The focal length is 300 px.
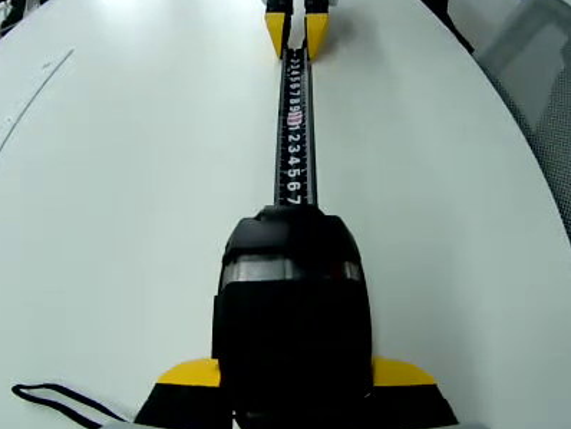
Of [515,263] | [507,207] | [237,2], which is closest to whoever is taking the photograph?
[515,263]

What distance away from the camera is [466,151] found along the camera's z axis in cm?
21.5

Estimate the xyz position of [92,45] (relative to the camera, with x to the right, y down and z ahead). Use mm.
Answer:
(-291, -249, 329)

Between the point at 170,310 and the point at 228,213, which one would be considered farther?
the point at 228,213

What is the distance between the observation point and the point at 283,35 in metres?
0.26

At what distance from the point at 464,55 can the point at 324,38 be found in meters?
0.19

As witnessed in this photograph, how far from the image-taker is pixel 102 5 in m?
0.45

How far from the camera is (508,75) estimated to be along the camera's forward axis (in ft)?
0.94

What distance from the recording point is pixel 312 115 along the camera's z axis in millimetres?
223

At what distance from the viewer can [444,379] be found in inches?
5.16

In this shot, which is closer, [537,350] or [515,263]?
[537,350]

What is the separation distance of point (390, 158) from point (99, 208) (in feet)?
0.69

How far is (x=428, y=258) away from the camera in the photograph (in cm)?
16.8

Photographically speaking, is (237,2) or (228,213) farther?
(237,2)

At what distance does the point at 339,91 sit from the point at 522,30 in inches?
11.65

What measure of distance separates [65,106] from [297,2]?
0.34 meters

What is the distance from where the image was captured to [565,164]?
0.729 ft

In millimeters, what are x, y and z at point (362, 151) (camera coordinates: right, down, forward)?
(55, -46, 210)

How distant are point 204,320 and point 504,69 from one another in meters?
0.44

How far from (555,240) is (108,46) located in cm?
54.9

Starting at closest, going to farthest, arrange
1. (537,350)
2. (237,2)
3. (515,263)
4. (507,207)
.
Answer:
(537,350)
(515,263)
(507,207)
(237,2)

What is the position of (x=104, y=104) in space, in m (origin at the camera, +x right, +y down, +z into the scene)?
(-0.181, -0.108, 0.246)

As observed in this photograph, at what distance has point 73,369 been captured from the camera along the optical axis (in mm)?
130
